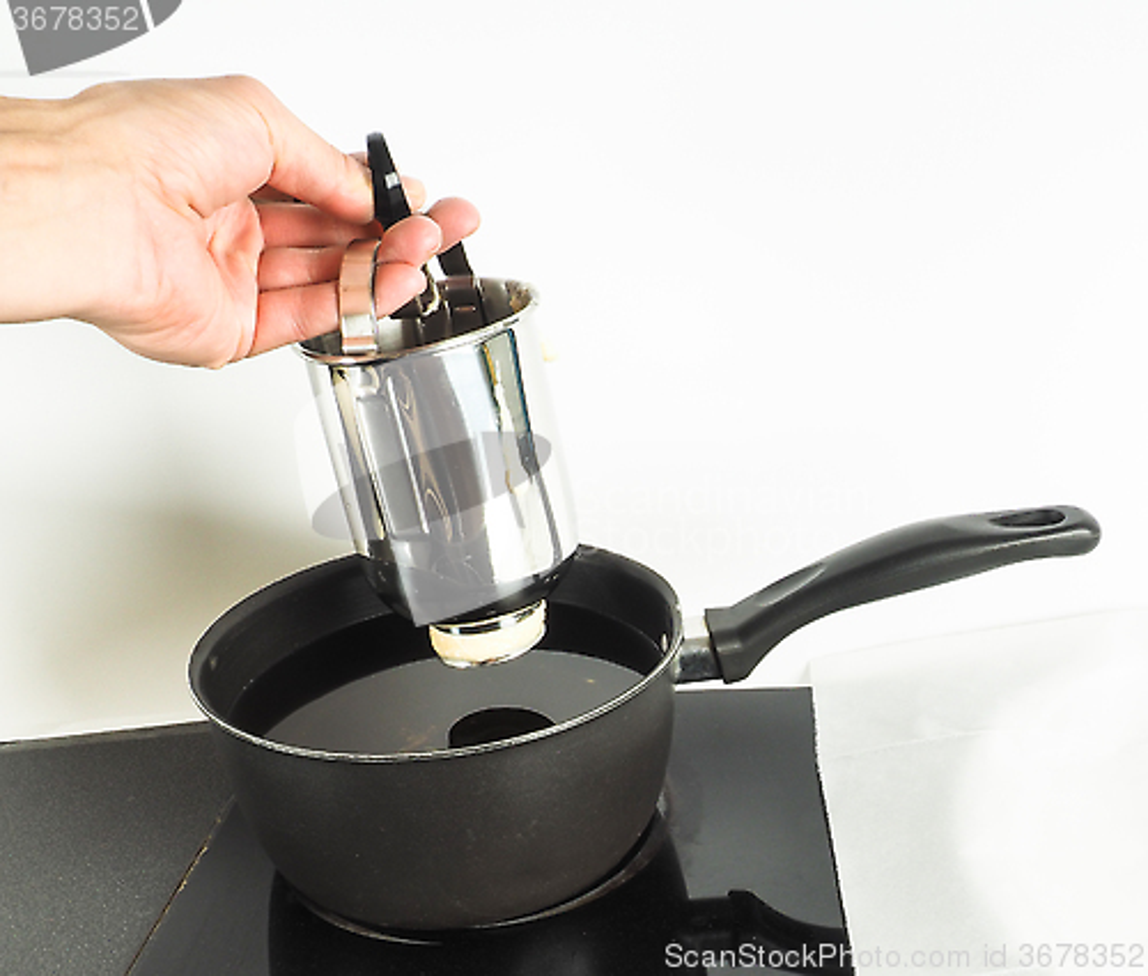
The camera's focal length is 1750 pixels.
To pick up the stainless steel cylinder, how wide is it across?

0.076 meters

the black saucepan how wide

0.147 meters

how big is the pan handle seen at (882,579) lengthwise

0.156 meters

Which of these two is the bigger thing: the black saucepan, the stainless steel cylinder?

the black saucepan

